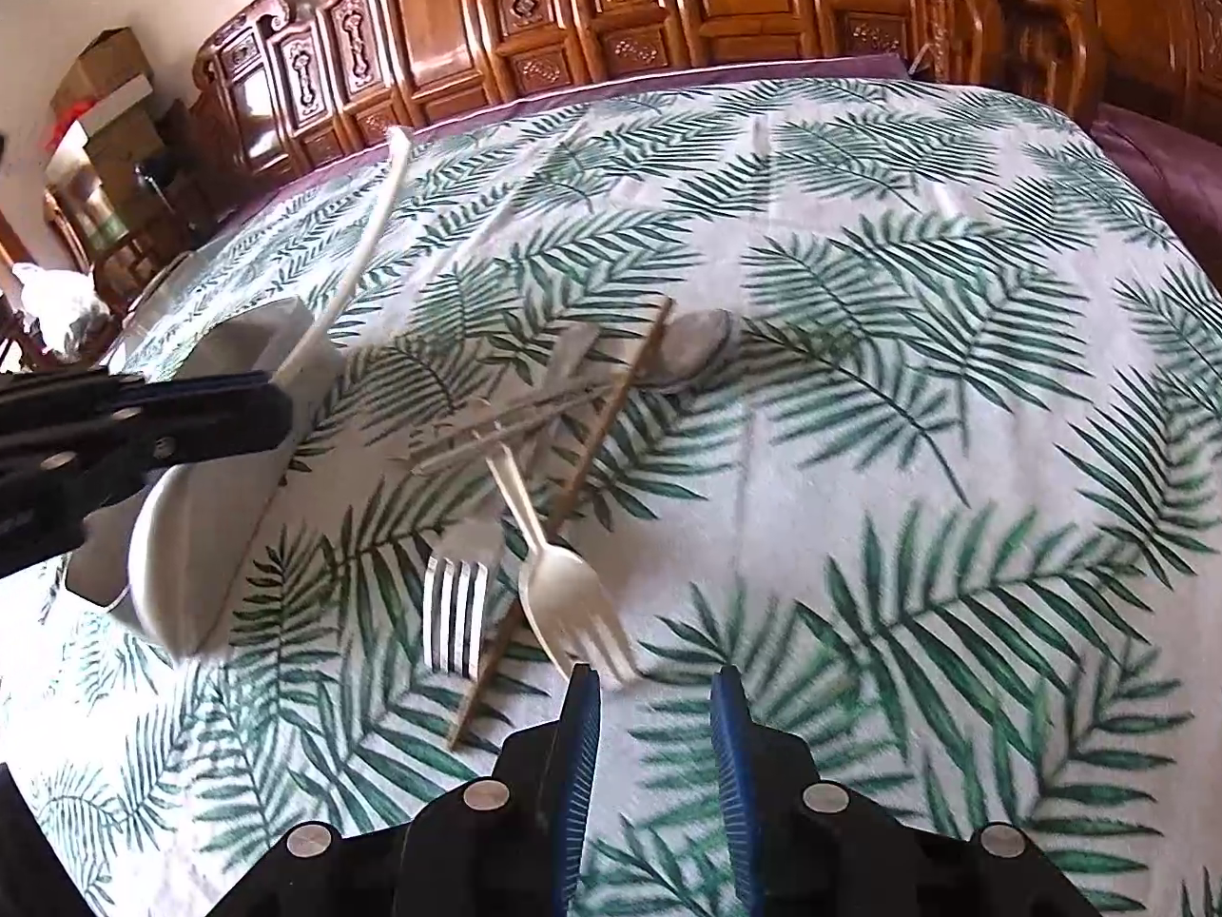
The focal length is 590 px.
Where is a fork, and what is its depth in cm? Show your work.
Location: (571, 614)
Endpoints: (518, 585), (578, 555)
Size in the image = sqrt((578 - 518)^2 + (585 - 555)^2) = 67 px
True size ≈ 2.1 cm
Depth = focal length * true size / size in the image = 590 * 2.1 / 67 = 18.5 cm
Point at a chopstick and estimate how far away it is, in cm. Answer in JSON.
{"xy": [565, 502], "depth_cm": 21.3}
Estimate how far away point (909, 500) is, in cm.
18.8
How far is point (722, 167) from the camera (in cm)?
34.7
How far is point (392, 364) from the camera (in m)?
0.298
